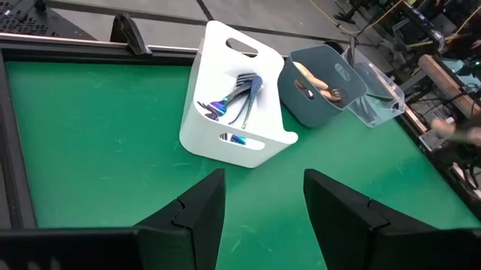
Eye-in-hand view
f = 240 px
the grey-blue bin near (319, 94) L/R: right
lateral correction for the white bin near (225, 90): left
